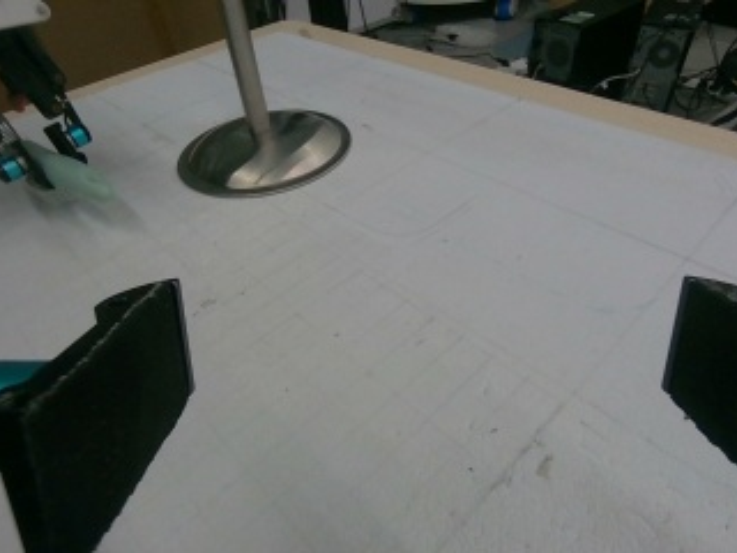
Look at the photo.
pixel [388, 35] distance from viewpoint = 228.5 cm
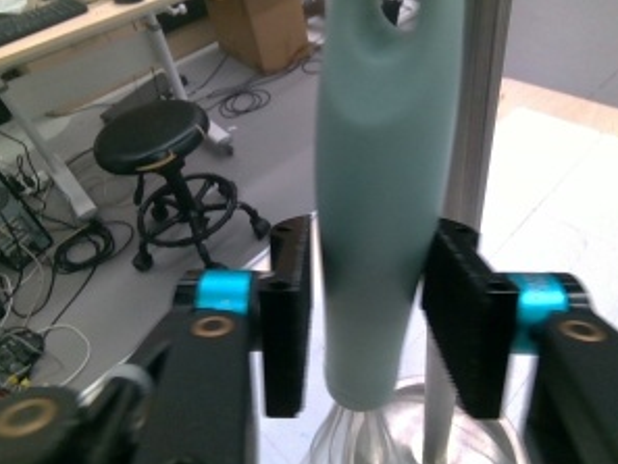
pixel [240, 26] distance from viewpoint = 211.2 cm
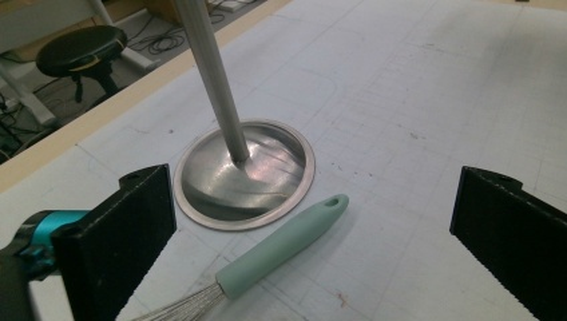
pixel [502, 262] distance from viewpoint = 7.6 cm
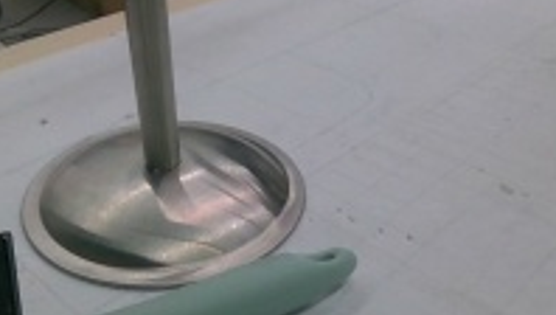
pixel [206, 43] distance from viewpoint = 50.9 cm
